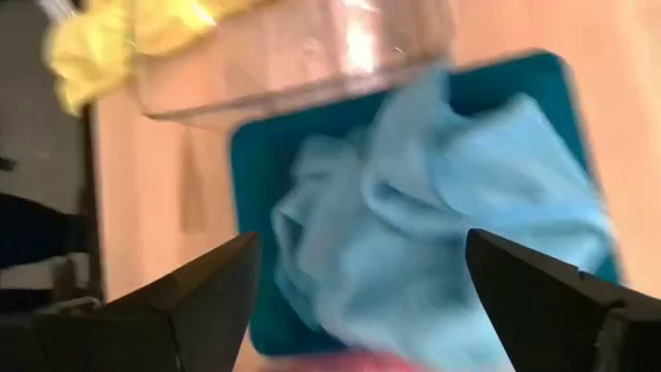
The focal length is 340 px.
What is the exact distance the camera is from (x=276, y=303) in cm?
26.3

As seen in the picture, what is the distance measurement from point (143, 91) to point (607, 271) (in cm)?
46.4

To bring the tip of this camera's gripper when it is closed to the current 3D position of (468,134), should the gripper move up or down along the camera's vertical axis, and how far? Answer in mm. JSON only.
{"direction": "up", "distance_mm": 49}

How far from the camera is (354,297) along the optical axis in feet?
0.631

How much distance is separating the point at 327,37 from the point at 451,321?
28.9 centimetres

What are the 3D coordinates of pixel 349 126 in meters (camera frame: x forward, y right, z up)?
(0.254, 0.010, 0.046)

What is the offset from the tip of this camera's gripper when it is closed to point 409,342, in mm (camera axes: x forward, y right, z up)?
(55, 26, -58)

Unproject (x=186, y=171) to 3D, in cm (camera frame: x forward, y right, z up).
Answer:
(36.2, -16.2, 1.7)

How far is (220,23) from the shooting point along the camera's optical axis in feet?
1.221

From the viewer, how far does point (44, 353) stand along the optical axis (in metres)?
0.036

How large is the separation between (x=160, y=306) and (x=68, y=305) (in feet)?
1.236

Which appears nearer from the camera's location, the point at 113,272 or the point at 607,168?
the point at 607,168

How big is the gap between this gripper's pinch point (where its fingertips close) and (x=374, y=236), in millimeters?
95

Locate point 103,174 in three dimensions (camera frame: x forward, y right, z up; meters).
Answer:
(0.388, -0.271, 0.015)

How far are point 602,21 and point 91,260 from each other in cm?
56.0

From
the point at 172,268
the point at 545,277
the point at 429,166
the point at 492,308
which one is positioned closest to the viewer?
the point at 545,277

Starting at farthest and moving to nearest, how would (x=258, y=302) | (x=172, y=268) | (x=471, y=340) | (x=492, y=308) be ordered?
(x=172, y=268), (x=258, y=302), (x=471, y=340), (x=492, y=308)

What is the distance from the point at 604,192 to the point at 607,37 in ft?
0.436

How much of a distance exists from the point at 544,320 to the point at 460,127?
148mm

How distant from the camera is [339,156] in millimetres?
243

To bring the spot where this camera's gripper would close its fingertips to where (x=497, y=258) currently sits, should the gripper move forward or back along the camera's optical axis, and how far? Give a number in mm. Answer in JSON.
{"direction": "back", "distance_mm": 20}

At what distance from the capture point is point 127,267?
36.7cm

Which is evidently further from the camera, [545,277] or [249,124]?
[249,124]

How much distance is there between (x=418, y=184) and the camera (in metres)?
0.180

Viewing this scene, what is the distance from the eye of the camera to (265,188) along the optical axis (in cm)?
27.3

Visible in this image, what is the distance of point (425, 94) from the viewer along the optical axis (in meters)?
0.205
